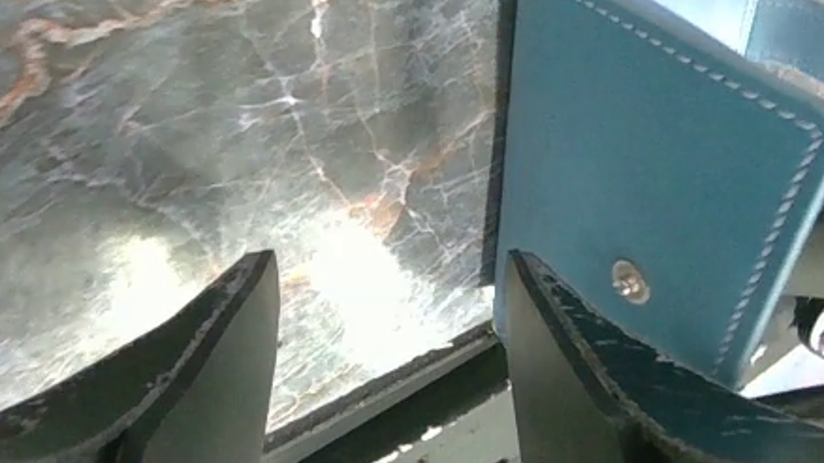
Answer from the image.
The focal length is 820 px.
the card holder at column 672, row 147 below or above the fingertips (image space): above
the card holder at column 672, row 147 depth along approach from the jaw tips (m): 0.011
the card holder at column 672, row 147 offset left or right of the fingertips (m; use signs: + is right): 0.049
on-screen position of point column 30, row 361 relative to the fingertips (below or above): below
